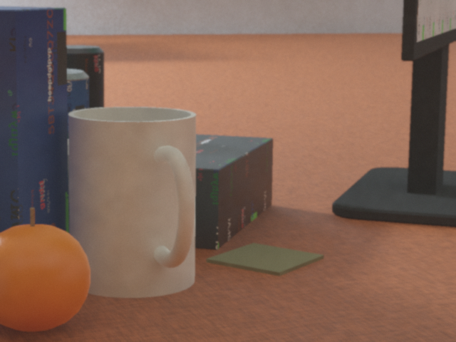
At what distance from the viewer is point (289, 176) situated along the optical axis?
110.9 cm

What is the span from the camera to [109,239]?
675mm

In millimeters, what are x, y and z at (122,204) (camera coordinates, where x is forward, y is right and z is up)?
(669, -63, -20)

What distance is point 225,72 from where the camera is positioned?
234.6 centimetres

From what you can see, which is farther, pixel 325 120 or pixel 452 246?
pixel 325 120

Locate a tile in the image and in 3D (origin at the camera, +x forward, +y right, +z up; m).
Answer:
[265,258], at (0.768, 0.026, -0.061)

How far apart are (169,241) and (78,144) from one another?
8.1 centimetres

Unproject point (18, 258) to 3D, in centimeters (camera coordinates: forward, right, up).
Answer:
(58.6, -11.1, -4.6)

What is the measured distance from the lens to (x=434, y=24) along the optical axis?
79.9cm

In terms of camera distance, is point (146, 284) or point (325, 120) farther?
point (325, 120)

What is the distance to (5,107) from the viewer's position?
0.648 meters

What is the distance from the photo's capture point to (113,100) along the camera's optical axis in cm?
178.1

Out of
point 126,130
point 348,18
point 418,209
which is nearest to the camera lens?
point 126,130

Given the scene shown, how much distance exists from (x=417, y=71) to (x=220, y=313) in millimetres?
389

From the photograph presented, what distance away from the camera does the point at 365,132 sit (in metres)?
1.443

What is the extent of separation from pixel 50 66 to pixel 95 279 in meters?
0.134

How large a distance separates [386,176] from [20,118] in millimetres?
492

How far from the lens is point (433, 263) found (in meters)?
0.773
